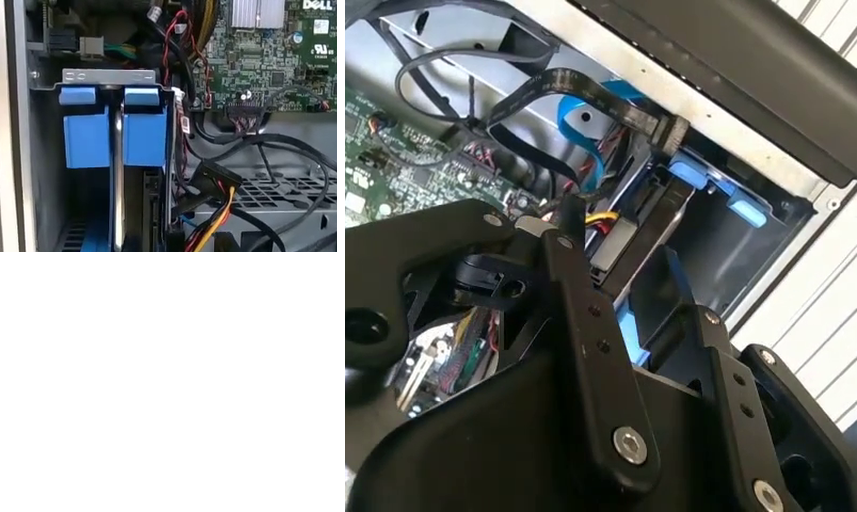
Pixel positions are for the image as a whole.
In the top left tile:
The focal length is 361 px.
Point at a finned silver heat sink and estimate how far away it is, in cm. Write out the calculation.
Location: (259, 0)
Endpoints: (231, 0), (284, 0)
Apparent size = 284 - 231 = 53 px
Actual size ≈ 4.4 cm
Depth = focal length × actual size / apparent size = 361 × 4.4 / 53 = 30.0 cm
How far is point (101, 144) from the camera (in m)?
0.179
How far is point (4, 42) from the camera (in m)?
0.318
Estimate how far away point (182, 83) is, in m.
0.273
